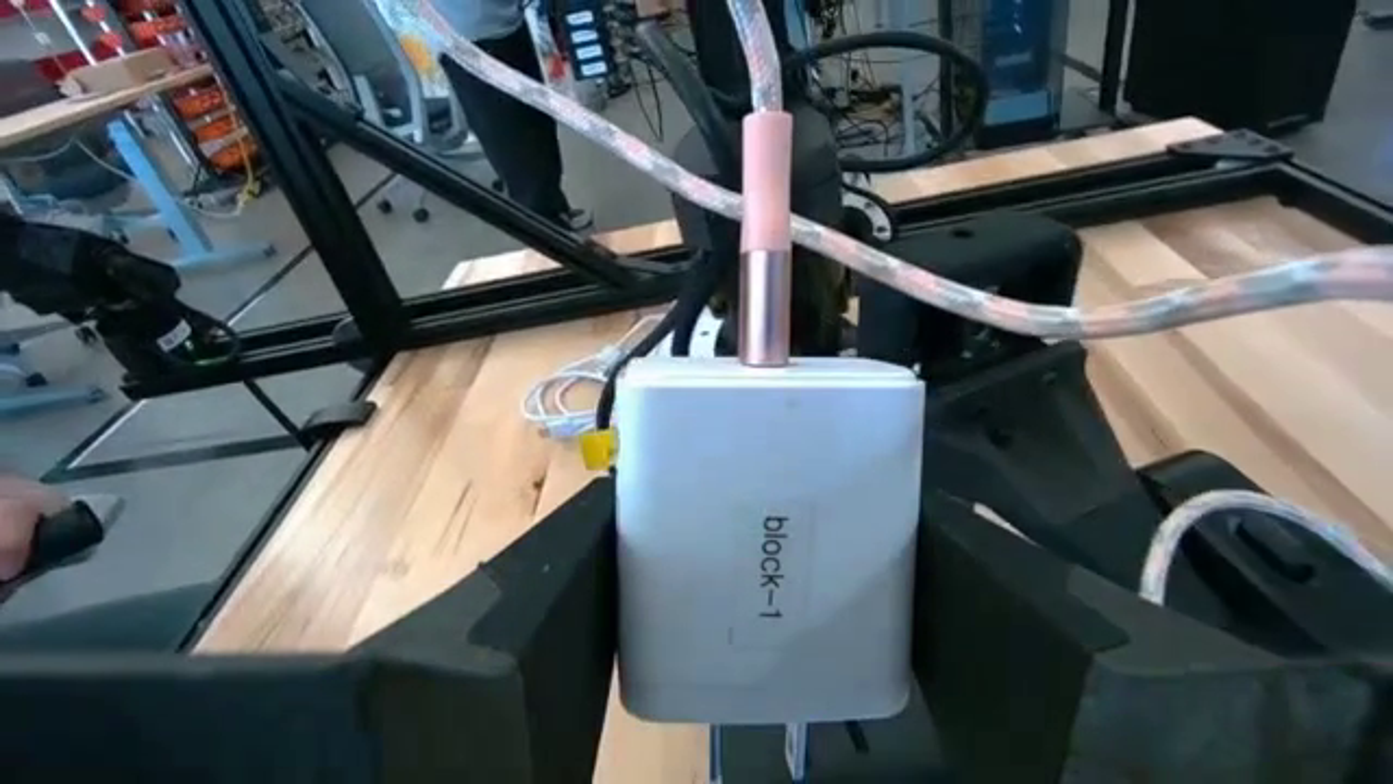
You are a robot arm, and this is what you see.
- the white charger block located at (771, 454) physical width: 3.7 cm
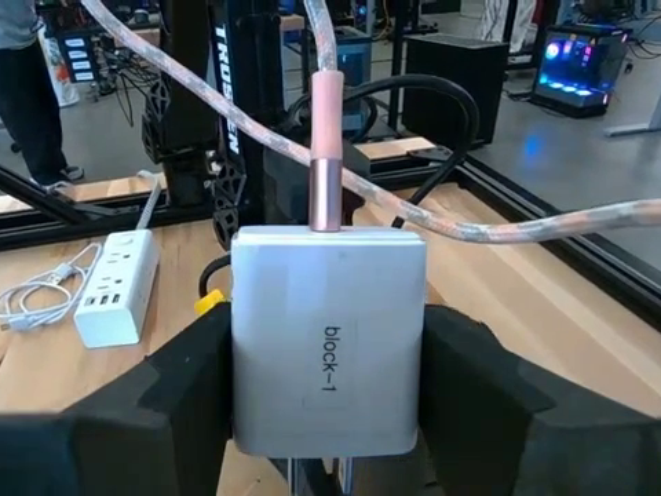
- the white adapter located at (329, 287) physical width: 3.6 cm
